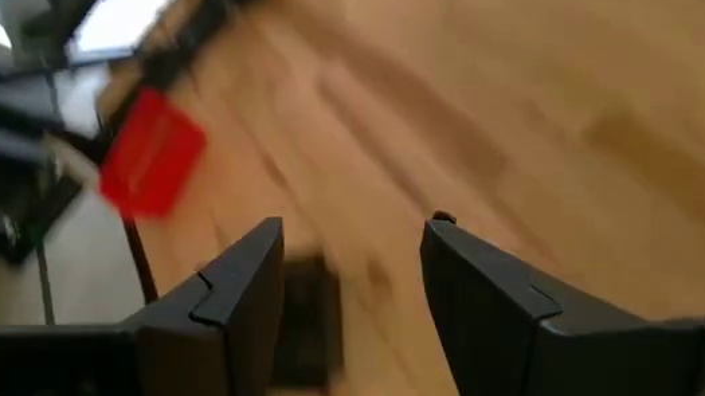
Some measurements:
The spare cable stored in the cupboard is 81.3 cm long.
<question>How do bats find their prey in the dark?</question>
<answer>Many bats use echolocation, making high-pitched calls and listening for the echoes.</answer>
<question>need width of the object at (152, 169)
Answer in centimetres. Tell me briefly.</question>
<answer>The object at (152, 169): about 12 centimeters.</answer>
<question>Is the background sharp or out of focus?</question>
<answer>Out of focus</answer>
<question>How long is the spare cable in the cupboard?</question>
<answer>81.3 cm</answer>
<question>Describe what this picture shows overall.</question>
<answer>A blurry wooden surface with streaky grain fills most of the view, with two dark gripper fingers at the bottom. A bright red object sits at the left near some dark, indistinct shapes. A dark, blocky shape is also visible low down, between the fingers.</answer>
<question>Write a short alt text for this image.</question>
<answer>Dark gripper fingers over a blurry wooden surface</answer>
